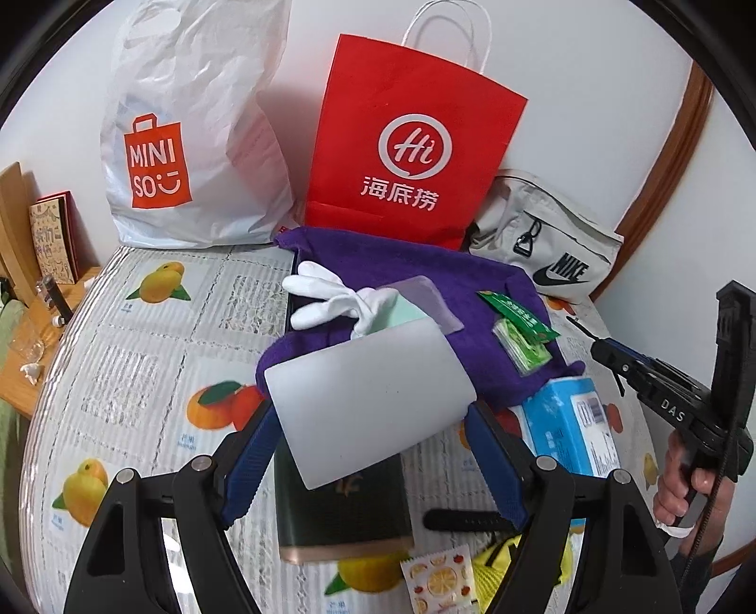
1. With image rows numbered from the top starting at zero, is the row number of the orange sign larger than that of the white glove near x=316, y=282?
No.
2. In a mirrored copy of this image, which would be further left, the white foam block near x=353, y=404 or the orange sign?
The white foam block.
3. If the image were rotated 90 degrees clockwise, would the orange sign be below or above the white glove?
Above.
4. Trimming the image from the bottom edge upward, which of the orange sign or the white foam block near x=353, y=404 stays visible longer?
The orange sign.
